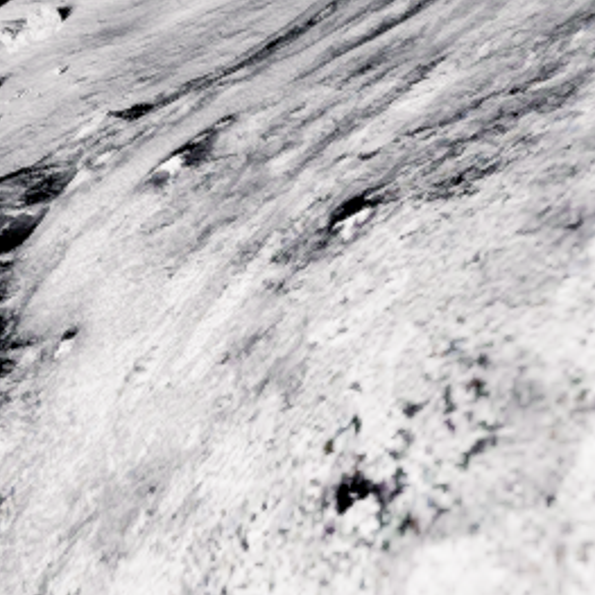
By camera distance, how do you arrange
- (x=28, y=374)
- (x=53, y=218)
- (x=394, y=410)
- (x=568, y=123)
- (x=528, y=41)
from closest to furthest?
(x=394, y=410), (x=568, y=123), (x=528, y=41), (x=28, y=374), (x=53, y=218)

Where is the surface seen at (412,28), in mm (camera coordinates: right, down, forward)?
(692, -1613, 4464)

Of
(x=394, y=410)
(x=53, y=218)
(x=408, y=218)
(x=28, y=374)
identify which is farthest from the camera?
(x=53, y=218)

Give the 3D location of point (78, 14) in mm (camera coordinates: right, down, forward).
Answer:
(-21798, -27823, 73160)

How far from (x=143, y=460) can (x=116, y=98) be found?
4618cm

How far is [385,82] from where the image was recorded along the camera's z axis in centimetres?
386

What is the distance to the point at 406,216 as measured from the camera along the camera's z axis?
107 inches

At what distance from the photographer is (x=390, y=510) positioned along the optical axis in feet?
6.38

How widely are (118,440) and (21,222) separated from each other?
182 inches

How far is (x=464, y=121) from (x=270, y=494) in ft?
5.57

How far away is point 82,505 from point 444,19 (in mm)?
3226

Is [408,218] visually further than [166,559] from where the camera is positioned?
Yes

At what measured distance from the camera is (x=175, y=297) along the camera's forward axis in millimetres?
3613

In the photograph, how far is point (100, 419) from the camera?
11.1 ft

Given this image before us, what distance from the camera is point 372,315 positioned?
2.45 m

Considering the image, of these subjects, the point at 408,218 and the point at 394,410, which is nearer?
the point at 394,410

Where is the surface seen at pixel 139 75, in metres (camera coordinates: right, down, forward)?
(-10.28, -14.22, 47.58)

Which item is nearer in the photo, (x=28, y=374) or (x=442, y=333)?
(x=442, y=333)

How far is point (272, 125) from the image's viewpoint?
4.68 meters

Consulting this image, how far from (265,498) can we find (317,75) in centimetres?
343

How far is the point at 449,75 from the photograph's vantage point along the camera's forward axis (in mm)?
3379

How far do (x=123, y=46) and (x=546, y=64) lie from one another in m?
59.3

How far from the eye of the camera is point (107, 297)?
4210 millimetres
